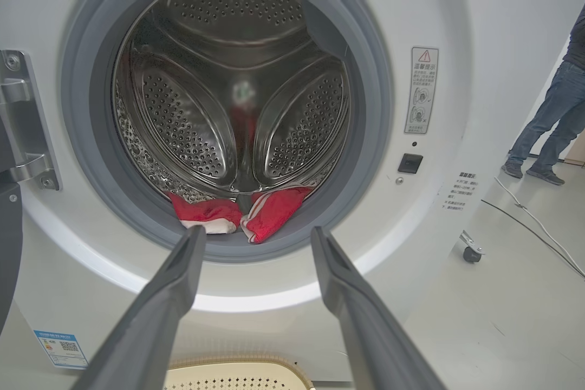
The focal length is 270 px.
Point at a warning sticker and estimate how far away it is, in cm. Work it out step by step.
Position in the image: (425, 56)
Edge pixels: (418, 133), (425, 48)
Size in the image = √((425 − 418)² + (133 − 48)²) = 85 px
Real size ≈ 7.6 cm
Depth = focal length × real size / size in the image = 270 × 7.6 / 85 = 24.1 cm
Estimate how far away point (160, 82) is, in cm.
53.8
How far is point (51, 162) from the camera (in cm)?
25.9
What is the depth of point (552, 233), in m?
1.21
